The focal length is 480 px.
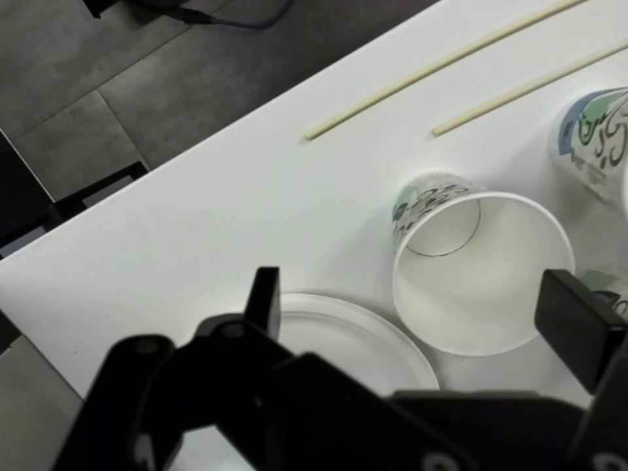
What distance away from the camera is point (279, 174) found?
0.33 metres

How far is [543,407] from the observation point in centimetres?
9.2

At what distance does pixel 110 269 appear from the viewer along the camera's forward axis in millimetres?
363

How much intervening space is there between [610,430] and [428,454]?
30mm

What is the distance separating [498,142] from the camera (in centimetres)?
32.0

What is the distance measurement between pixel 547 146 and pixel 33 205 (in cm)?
138.3

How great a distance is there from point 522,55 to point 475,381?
24.6cm

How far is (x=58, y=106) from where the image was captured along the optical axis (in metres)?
1.22

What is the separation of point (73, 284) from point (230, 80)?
895 millimetres

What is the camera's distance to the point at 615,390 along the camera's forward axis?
0.288ft

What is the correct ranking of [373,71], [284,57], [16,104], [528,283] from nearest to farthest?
[528,283] → [373,71] → [284,57] → [16,104]

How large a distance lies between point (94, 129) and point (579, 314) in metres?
1.31

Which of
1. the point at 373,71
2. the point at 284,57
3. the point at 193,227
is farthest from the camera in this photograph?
the point at 284,57

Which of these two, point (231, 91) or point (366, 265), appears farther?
point (231, 91)

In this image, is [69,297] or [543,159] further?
[69,297]

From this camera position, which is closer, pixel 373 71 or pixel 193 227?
pixel 373 71

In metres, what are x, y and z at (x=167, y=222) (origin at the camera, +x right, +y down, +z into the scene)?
(-0.106, -0.010, 0.348)

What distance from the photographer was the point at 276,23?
1.11 meters

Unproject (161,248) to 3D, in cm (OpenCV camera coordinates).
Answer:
(-11.2, 1.0, 35.5)

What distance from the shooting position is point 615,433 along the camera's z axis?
7.5 centimetres

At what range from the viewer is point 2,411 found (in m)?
0.34

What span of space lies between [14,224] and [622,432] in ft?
5.12

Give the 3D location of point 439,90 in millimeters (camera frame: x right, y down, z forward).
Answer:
(81, -94, 311)
